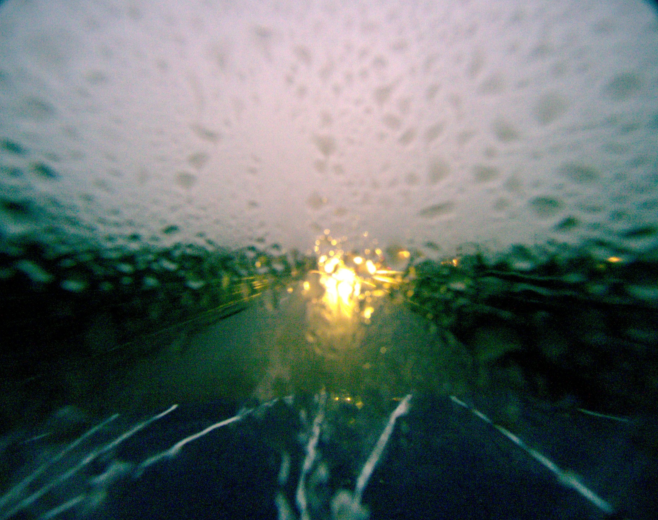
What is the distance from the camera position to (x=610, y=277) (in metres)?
12.3

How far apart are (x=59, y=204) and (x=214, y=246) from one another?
15582 mm

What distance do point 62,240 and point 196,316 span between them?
59.2 ft

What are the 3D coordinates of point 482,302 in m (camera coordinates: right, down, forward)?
(3.78, 1.05, 6.20)

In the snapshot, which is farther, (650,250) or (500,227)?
(650,250)

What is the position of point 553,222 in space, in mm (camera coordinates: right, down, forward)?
(1782, -292, 2023)

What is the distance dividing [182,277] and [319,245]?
29.5 metres

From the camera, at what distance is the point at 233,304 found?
41.0ft

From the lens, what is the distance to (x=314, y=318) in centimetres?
823

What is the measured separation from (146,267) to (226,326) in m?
30.3

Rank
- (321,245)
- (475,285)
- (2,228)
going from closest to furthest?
1. (321,245)
2. (475,285)
3. (2,228)

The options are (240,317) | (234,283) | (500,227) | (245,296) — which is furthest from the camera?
(245,296)

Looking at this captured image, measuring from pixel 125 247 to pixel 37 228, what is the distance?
9.08 metres

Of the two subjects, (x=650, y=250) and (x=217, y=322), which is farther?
(x=650, y=250)

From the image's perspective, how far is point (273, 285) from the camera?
24.0 meters

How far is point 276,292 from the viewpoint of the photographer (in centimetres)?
1803

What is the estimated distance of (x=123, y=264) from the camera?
27.9 metres

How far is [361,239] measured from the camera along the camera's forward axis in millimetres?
2943

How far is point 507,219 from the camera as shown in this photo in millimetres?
2295

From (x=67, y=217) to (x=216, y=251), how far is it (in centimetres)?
1730

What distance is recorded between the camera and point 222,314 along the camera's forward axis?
32.0 feet

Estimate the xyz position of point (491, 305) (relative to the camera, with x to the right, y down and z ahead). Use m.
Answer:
(3.86, 1.08, 5.97)

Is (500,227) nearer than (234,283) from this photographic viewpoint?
Yes
